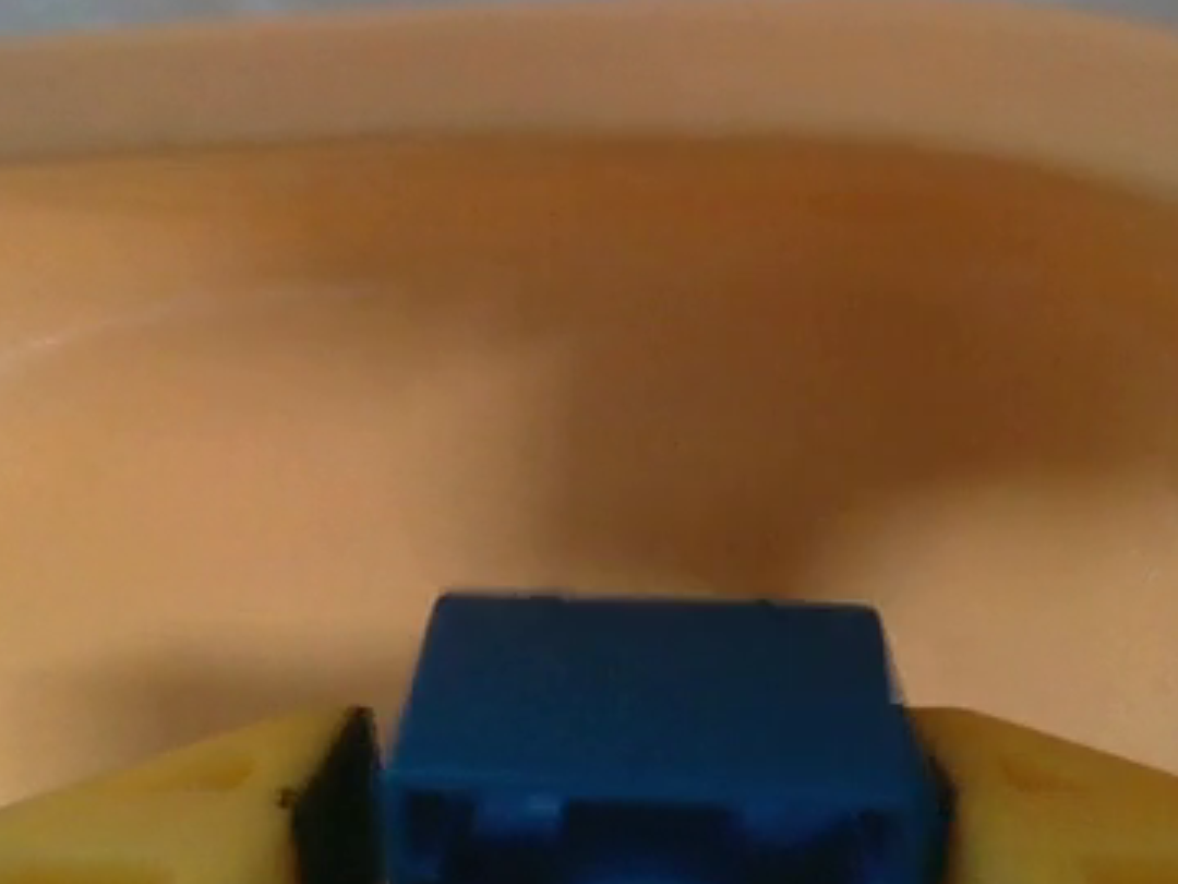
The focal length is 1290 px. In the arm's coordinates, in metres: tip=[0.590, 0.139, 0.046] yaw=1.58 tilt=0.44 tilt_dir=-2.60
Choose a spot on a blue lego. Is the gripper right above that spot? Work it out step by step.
Blue lego: at (669, 810)
Spot straight below the gripper: (631, 772)
Offset right in the picture ≈ 0.005 m
Offset up in the picture ≈ 0.005 m, ignoring height (the point only appears below the landing spot because of the viewpoint)
Picture right, in the arm's axes = (cos(yaw), sin(yaw)) = (cos(1.58), sin(1.58)) = (-0.009, 1.000)
Picture up, in the arm's axes = (-sin(yaw), cos(yaw)) = (-1.000, -0.009)
Move = offset right * picture right + offset up * picture up = 0.005 * (-0.009, 1.000) + 0.005 * (-1.000, -0.009) = (-0.005, 0.005) m
New position = tip + move = (0.590, 0.139) + (-0.005, 0.005) = (0.585, 0.144) m
Distance to move = sqrt((-0.005)^2 + 0.005^2) = 0.007 m
Lined up (within 0.02 m)? 0.007 < 0.02, so yes
